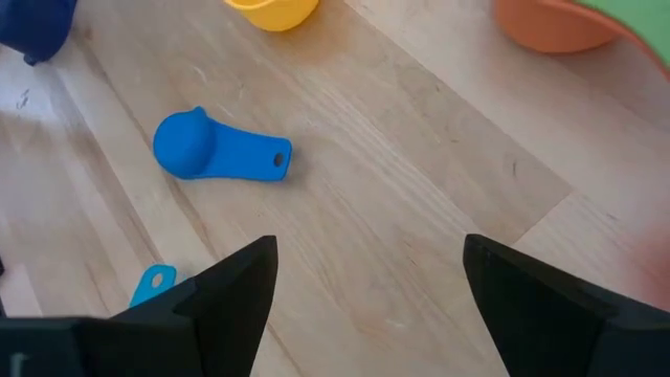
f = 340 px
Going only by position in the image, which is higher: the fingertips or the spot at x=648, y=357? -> the fingertips
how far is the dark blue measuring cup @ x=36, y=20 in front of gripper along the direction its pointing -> approximately 27.8 centimetres
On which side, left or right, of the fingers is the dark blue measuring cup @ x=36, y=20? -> left
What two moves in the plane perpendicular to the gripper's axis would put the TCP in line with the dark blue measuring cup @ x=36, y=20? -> 31.1 centimetres to the left, 9.7 centimetres up
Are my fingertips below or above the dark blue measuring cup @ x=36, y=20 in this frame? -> below
